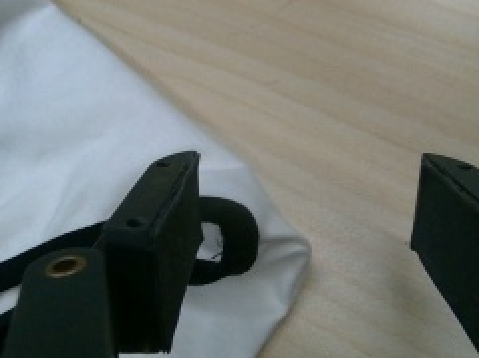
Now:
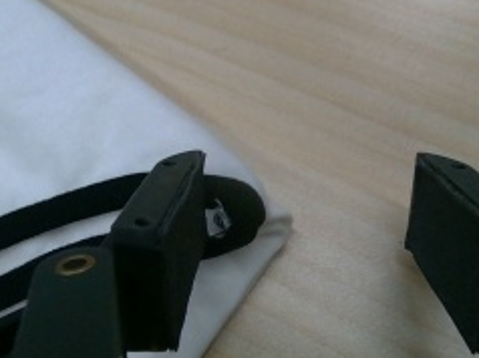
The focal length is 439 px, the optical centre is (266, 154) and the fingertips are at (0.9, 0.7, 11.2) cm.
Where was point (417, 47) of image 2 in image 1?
[454, 82]
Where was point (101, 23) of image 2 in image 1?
[161, 56]
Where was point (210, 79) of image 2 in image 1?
[260, 111]
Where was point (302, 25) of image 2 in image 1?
[346, 60]
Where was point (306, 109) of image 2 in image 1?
[349, 141]
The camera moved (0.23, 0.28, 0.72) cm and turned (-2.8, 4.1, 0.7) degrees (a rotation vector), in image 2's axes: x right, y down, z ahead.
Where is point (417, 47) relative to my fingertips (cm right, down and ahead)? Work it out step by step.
Same point in image 1: (454, 82)
Lens distortion: small
With the camera's turn undone = (454, 82) rotated by (2.8, -4.1, -0.7) degrees = (418, 60)
Shift in y = 60 - 47 = 13 px
Pixels from centre = 60 - 154 = -94 px
Depth = (focal length × move down - pixels from centre × move ahead) / shift = (439 × 0.28 - (-94) × 0.72) / 13 = (122.92 - (-67.68)) / 13 = 190.6 / 13 = 14.7 cm
Right of the camera = (x - centre x) × depth / focal length = (417 - 266) × 14.7 / 439 = 5.1 cm
Down from the camera = (y - centre y) × depth / focal length = (47 - 154) × 14.7 / 439 = -3.6 cm
Offset = (right, down, depth) - fingertips = (5.1, -3.6, 14.7) - (0.9, 0.7, 11.2) = (4.2, -4.3, 3.5) cm
Would the fingertips close on that exact spot? no
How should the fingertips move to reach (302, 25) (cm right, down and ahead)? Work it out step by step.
Same point in image 1: (346, 60)
Lens distortion: small
With the camera's turn undone = (346, 60) rotated by (2.8, -4.1, -0.7) degrees = (313, 38)
Shift in y = 38 - 25 = 13 px
Pixels from centre = 38 - 154 = -116 px
Depth = (focal length × move down - pixels from centre × move ahead) / shift = (439 × 0.28 - (-116) × 0.72) / 13 = (122.92 - (-83.52)) / 13 = 206.44 / 13 = 15.9 cm
Right of the camera = (x - centre x) × depth / focal length = (302 - 266) × 15.9 / 439 = 1.3 cm
Down from the camera = (y - centre y) × depth / focal length = (25 - 154) × 15.9 / 439 = -4.7 cm
Offset = (right, down, depth) - fingertips = (1.3, -4.7, 15.9) - (0.9, 0.7, 11.2) = (0.4, -5.4, 4.7) cm
Would the fingertips close on that exact spot? no
